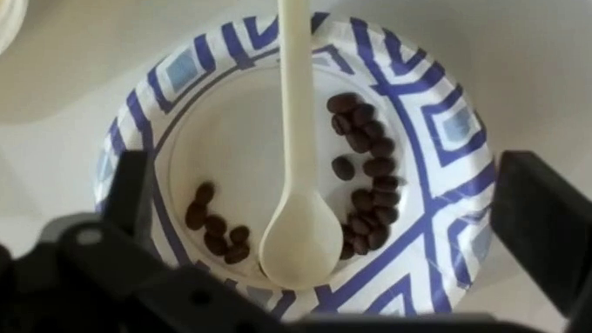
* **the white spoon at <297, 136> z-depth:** 9.6 in
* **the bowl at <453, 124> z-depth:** 9.5 in
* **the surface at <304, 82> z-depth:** 9.1 in
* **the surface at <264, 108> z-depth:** 10.5 in
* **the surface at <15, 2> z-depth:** 7.9 in
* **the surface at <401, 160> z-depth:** 10.9 in
